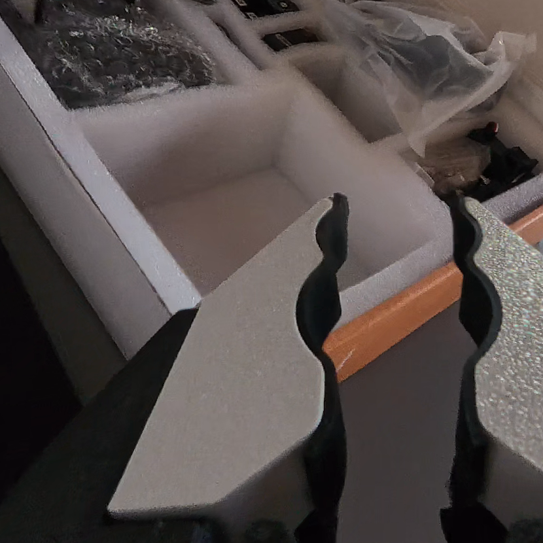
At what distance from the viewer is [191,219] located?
316mm

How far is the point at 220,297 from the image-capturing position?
103mm

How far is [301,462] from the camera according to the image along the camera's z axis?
0.072m

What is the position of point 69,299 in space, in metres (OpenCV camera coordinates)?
(-0.089, 0.012, 0.284)

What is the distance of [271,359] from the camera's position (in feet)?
0.285

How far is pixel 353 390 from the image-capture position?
0.277 metres

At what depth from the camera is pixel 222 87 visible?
0.286 m

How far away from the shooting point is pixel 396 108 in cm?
28.5

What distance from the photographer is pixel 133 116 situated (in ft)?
0.860

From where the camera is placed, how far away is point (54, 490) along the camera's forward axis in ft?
0.248
